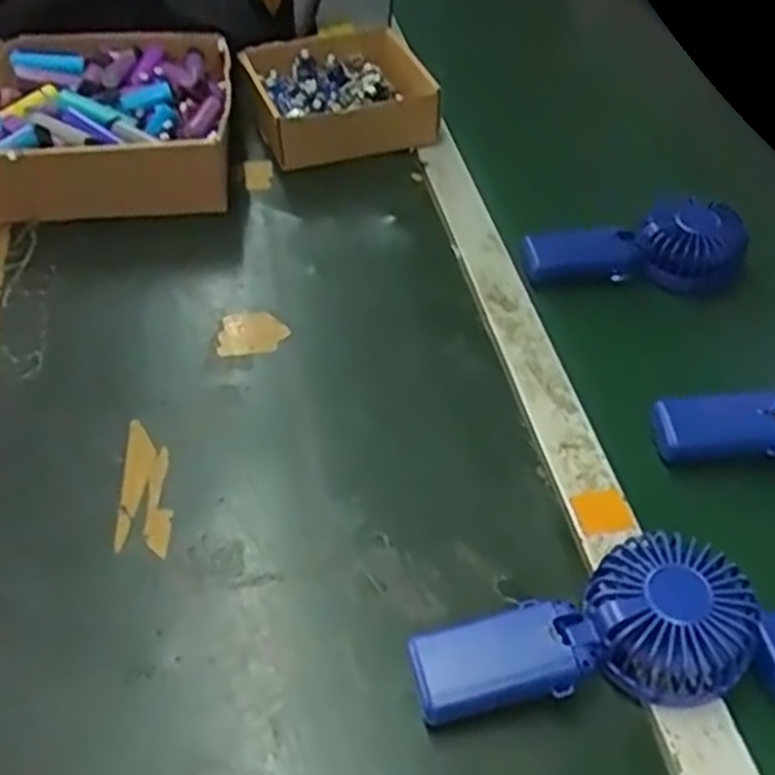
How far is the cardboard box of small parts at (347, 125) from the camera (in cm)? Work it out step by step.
Endpoints: (254, 115), (436, 82)
True span ≈ 18.3 cm
Span in pixels = √((436 − 254)² + (115 − 82)²) = 185 px
Focal length ≈ 820 px
Distance = focal length × true span / span in pixels = 820 × 18.3 / 185 = 81.1 cm
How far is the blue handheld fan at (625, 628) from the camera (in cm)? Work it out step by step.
Endpoints: (408, 642), (761, 613)
True span ≈ 18.5 cm
Span in pixels = √((761 − 408)² + (642 − 613)²) = 354 px
Distance = focal length × true span / span in pixels = 820 × 18.5 / 354 = 42.9 cm
